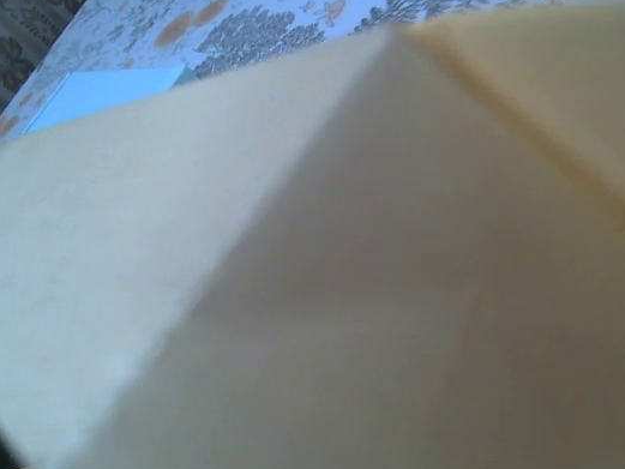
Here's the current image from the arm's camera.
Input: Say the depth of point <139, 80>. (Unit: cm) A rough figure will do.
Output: 27 cm
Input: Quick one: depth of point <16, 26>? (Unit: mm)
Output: 614 mm
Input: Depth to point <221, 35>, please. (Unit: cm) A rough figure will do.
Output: 35 cm
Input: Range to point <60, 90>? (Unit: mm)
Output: 334 mm
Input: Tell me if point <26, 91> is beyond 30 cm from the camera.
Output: yes
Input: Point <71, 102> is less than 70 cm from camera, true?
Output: yes
